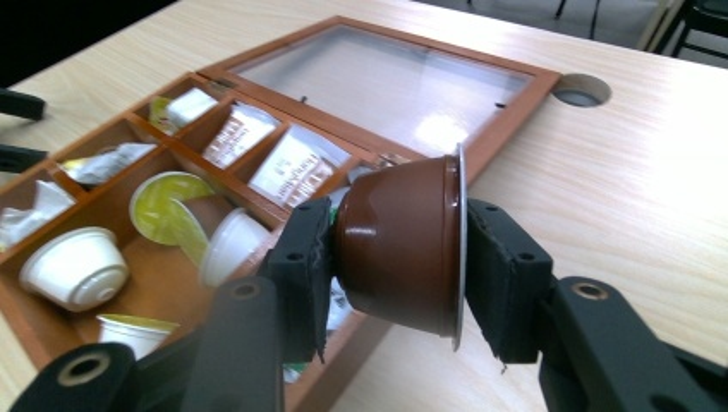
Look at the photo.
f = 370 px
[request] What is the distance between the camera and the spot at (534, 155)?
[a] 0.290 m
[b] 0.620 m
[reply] a
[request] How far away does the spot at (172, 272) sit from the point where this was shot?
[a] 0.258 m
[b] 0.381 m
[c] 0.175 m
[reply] a
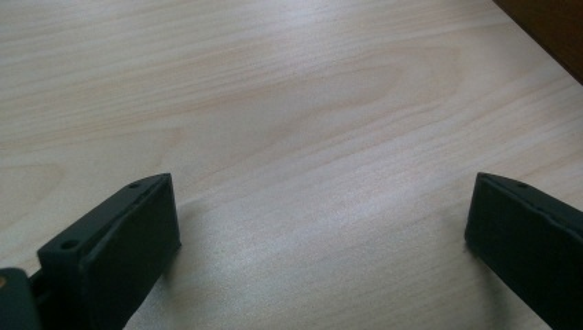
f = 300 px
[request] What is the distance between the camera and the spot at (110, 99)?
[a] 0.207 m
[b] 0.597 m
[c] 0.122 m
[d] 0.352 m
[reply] c
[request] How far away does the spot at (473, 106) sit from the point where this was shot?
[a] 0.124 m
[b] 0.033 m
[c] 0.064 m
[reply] a
